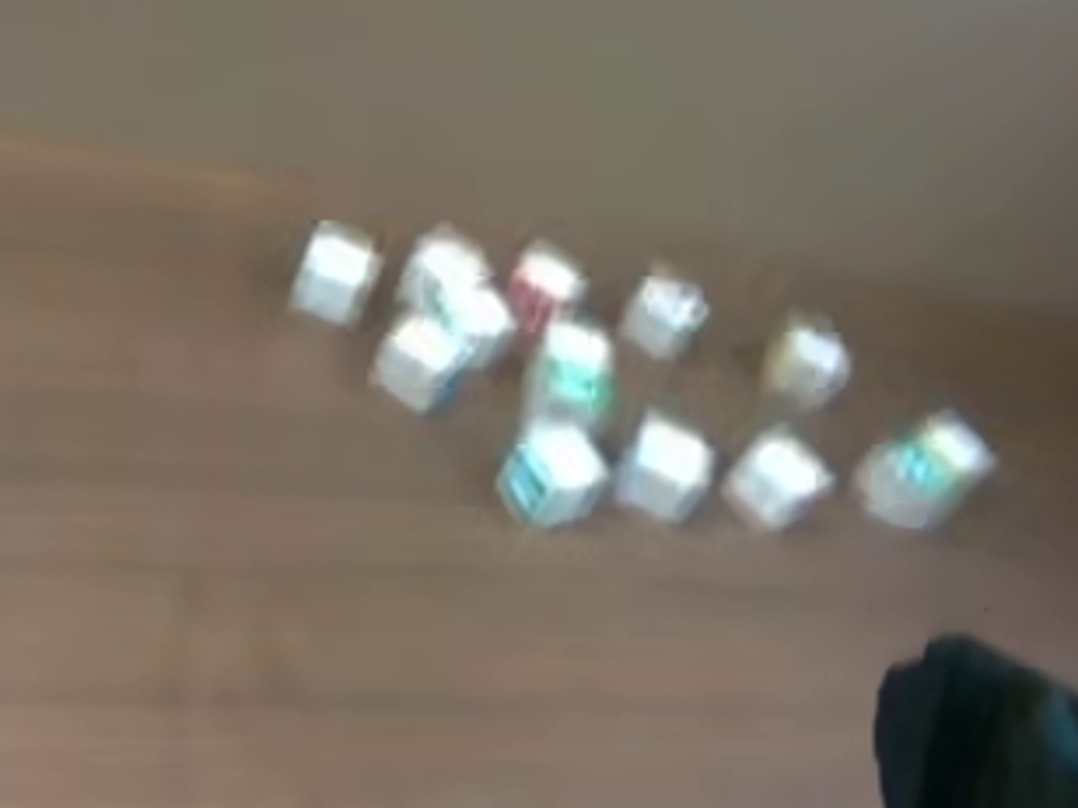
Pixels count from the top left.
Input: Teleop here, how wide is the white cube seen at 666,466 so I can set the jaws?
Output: 4.1 cm.
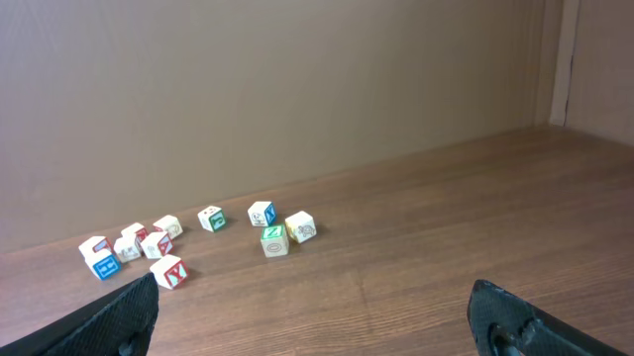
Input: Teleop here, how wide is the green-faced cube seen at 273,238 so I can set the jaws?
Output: 3.6 cm.
